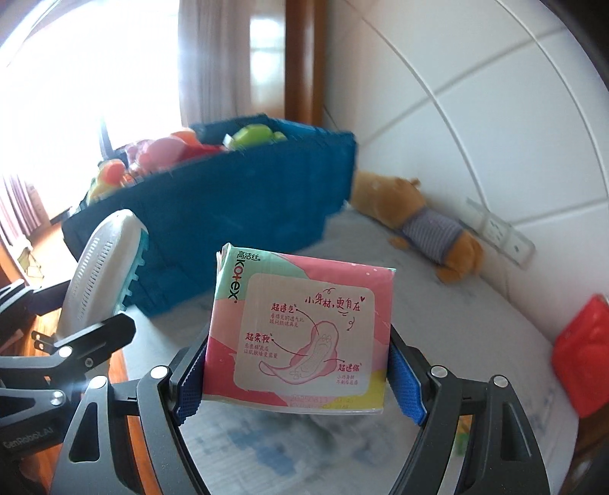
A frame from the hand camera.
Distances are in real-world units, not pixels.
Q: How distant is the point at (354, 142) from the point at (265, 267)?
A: 17.8 inches
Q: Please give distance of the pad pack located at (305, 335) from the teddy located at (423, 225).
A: 23.2 inches
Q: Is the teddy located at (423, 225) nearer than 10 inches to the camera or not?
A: no
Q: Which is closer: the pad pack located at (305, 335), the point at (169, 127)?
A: the pad pack located at (305, 335)
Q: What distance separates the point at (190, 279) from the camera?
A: 14.8 inches
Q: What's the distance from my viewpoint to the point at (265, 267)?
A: 3.7 inches
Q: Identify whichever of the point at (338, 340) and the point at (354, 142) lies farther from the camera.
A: the point at (354, 142)
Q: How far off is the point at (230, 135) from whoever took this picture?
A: 24.8 inches
